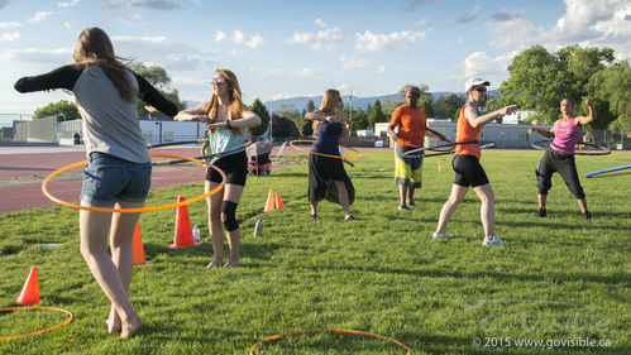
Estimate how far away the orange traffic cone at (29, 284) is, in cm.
469.9
